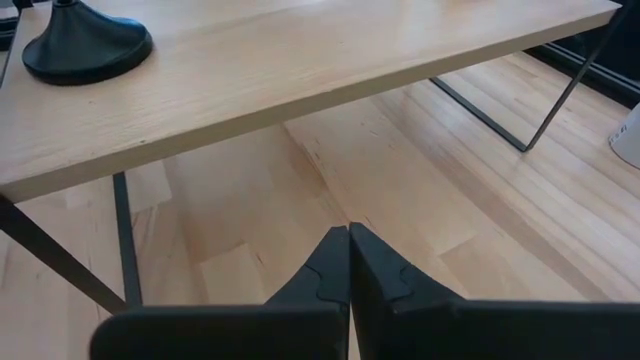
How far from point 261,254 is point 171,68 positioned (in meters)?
0.16

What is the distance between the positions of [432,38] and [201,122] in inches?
6.25

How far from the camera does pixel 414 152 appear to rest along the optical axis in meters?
0.35

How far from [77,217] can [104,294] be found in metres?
0.14

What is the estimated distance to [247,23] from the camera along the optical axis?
0.762ft

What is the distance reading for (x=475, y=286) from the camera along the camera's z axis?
25.2cm

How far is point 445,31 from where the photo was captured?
0.724ft

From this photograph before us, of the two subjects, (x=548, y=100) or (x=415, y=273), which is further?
(x=548, y=100)

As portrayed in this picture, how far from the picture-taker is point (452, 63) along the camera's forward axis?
20.0 cm

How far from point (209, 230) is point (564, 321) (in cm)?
28.1

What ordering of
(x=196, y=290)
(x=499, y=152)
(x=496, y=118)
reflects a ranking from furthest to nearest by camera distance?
(x=496, y=118)
(x=499, y=152)
(x=196, y=290)

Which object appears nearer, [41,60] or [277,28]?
[41,60]

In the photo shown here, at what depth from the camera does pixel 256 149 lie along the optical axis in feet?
1.16

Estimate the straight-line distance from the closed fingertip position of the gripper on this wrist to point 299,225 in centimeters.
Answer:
18.3

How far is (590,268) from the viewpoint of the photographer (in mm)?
260

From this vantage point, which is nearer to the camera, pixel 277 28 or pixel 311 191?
pixel 277 28

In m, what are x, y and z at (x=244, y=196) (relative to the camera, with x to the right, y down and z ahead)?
(-0.071, 0.014, 0.310)

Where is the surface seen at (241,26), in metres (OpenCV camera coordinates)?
(-0.055, -0.111, 0.230)

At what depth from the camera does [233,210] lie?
300 mm

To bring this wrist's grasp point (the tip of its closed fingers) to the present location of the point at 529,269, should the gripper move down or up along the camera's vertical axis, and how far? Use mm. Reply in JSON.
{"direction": "down", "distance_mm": 53}

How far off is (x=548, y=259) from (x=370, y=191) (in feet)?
0.52

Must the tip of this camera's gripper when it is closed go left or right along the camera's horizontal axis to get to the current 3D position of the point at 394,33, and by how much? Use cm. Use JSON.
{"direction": "right", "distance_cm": 4.1}

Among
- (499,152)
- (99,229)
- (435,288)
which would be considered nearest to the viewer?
(435,288)

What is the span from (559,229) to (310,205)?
0.22 meters

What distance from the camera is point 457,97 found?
411mm

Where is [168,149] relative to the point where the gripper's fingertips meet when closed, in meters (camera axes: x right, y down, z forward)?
(-0.081, -0.034, 0.043)

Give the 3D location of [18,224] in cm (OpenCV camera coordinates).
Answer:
(-13.2, 1.9, 14.1)
